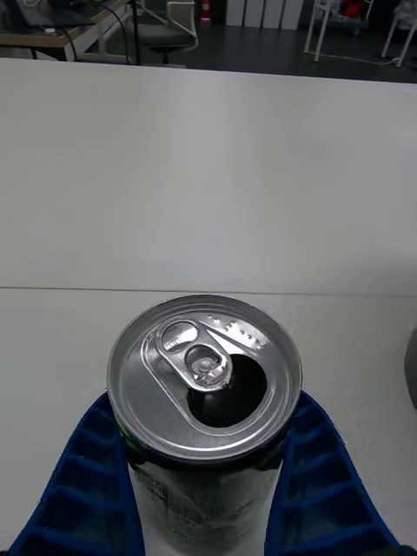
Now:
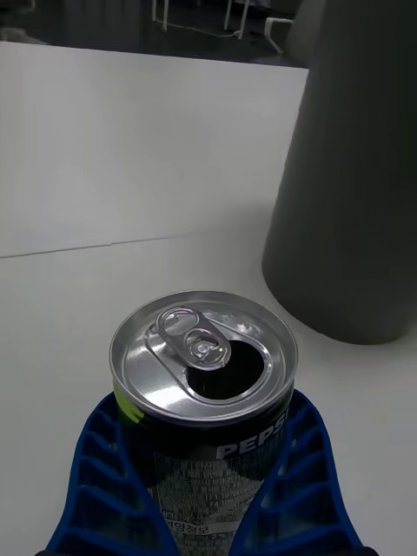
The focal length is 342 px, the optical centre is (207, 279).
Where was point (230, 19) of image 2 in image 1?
[390, 46]
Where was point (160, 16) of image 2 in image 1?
[313, 48]
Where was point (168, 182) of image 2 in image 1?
[287, 220]
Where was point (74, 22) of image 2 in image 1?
[230, 56]
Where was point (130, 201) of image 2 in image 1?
[234, 240]
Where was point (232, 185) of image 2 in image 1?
[371, 233]
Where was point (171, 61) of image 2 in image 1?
[317, 82]
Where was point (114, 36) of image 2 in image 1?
[264, 67]
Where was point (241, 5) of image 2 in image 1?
[406, 31]
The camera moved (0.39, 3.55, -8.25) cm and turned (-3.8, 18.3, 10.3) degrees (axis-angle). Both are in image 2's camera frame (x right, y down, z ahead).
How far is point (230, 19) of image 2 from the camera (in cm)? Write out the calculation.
Match in image 1: (390, 46)
Lens distortion: small
Without the rotation = (390, 46) rotated by (3.8, -18.3, -10.3) degrees = (230, 16)
Shift in y = 16 − 19 = -3 px, too small to triangulate
Depth by eye ≈ 436.9 cm
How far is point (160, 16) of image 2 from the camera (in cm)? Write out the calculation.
Match in image 1: (313, 48)
Lens distortion: small
Without the rotation = (313, 48) rotated by (3.8, -18.3, -10.3) degrees = (158, 15)
Shift in x = 158 − 160 = -2 px, too small to triangulate
Depth by eye ≈ 394.9 cm
